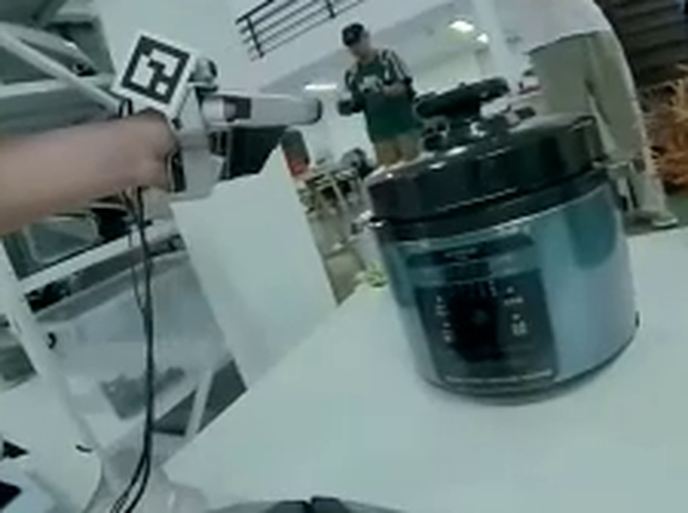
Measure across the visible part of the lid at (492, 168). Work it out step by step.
Actual span ~ 20.3 cm
Endpoints: (375, 204), (597, 137)
Span in pixels = sqrt((597 - 375)**2 + (204 - 137)**2) = 232 px
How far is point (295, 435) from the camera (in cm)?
51.5
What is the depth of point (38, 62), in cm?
91.3
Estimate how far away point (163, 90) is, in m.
0.39
